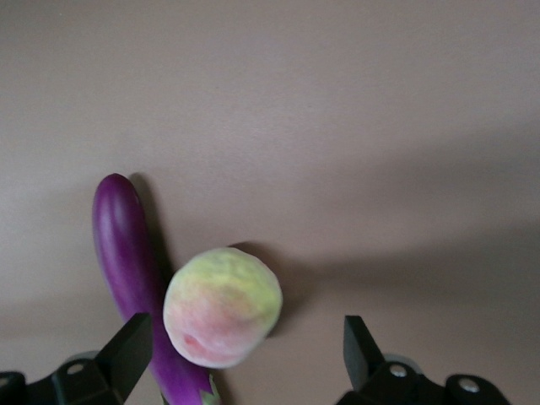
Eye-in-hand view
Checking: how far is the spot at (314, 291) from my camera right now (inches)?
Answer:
9.4 in
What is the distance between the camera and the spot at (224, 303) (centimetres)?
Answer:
19.0 cm
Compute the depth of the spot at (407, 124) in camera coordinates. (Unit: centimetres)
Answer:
20.2 cm
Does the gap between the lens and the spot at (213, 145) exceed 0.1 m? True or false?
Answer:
true
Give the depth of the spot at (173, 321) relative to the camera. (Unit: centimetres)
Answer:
20.1 cm
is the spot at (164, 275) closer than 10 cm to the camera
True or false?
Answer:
false
